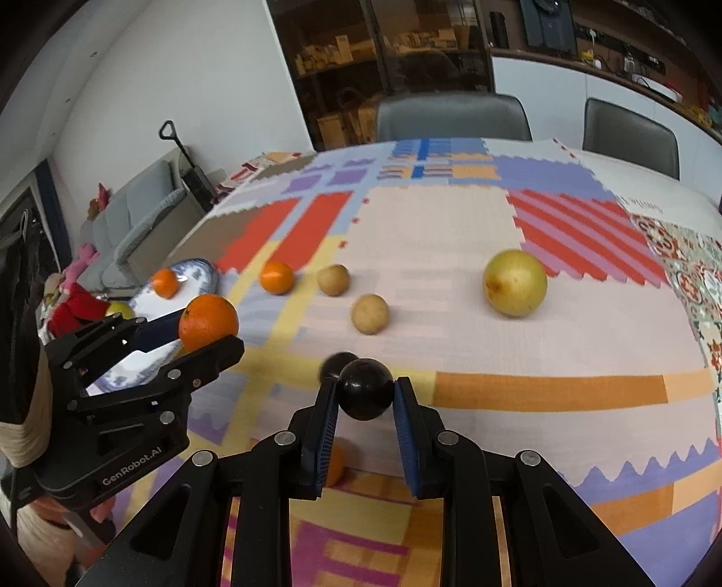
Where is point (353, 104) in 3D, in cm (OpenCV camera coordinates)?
(-5.6, -97.2, 104.5)

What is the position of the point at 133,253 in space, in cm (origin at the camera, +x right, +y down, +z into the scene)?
(-145.9, -36.8, 126.9)

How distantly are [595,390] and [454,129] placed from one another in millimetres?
601

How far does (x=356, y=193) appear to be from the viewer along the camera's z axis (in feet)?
1.230

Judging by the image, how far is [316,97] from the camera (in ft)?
3.311

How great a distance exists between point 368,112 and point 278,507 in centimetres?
138.4

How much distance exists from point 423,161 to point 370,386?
1.419ft

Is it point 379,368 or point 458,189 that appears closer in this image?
point 379,368

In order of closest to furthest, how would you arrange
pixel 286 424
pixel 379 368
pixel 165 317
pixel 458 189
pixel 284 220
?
pixel 379 368 → pixel 165 317 → pixel 286 424 → pixel 458 189 → pixel 284 220

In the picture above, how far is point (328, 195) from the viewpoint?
0.390 meters

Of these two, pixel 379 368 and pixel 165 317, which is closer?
pixel 379 368

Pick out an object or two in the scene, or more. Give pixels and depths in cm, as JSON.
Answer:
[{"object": "dark plum", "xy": [366, 389], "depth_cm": 11.0}]

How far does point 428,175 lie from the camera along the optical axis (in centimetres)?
37.3

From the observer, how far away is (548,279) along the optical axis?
202mm

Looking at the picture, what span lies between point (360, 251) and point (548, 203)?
24.7cm

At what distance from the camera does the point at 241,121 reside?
132.0 cm

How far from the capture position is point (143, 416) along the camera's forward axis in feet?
0.260

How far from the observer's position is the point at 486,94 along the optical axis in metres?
0.460
